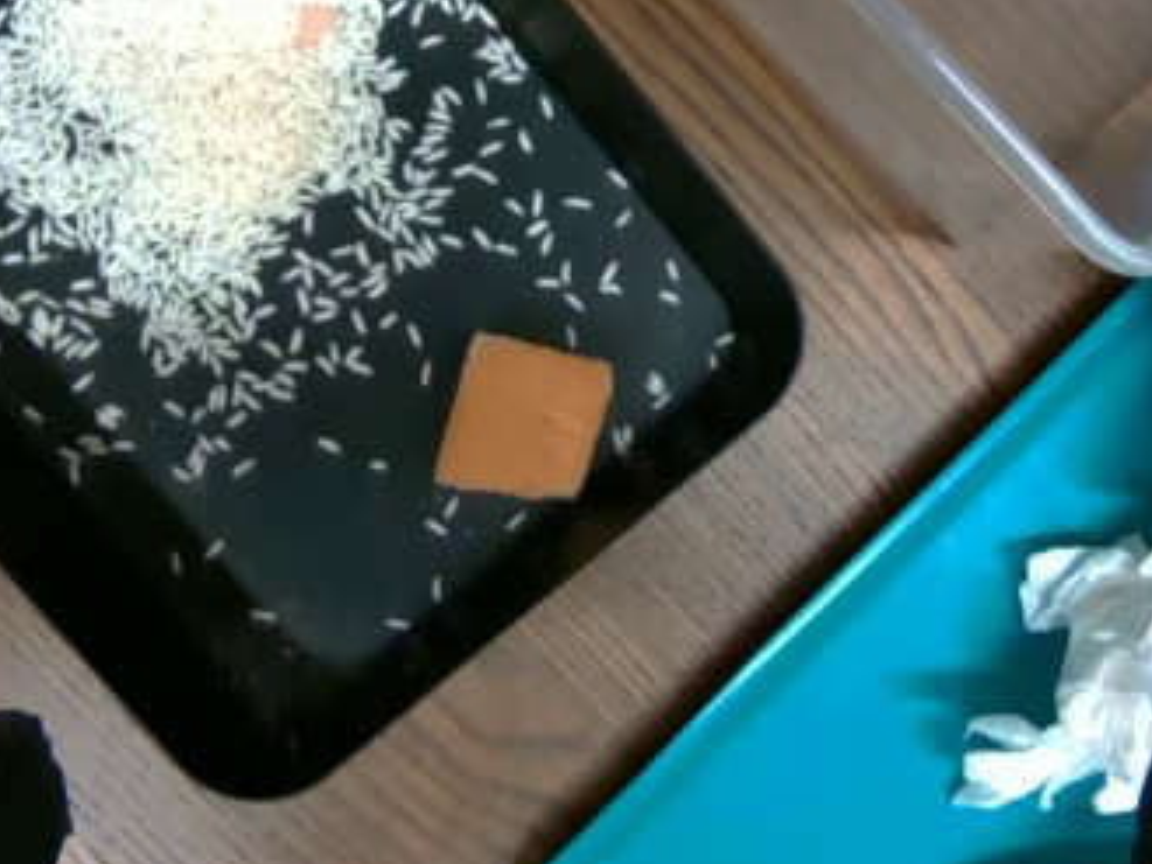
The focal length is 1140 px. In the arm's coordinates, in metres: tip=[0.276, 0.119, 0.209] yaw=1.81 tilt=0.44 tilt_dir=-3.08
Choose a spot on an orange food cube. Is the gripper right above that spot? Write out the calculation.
Orange food cube: at (533, 390)
Going straight down, the gripper lands at: (537, 488)
Gap right in the image ≈ -0.001 m
Gap up in the image ≈ 0.025 m
Image right, in the arm's axes = (cos(yaw), sin(yaw)) = (cos(1.81), sin(1.81)) = (-0.237, 0.972)
Image up, in the arm's axes = (-sin(yaw), cos(yaw)) = (-0.972, -0.237)
Move = gap right × image right + gap up × image up = -0.001 × (-0.237, 0.972) + 0.025 × (-0.972, -0.237) = (-0.024, -0.007) m
New position = tip + move = (0.276, 0.119) + (-0.024, -0.007) = (0.252, 0.112) m
Distance to move = √((-0.024)² + (-0.007)²) = 0.025 m
Lined up (within 0.02 m)? 0.025 ≥ 0.02, so no
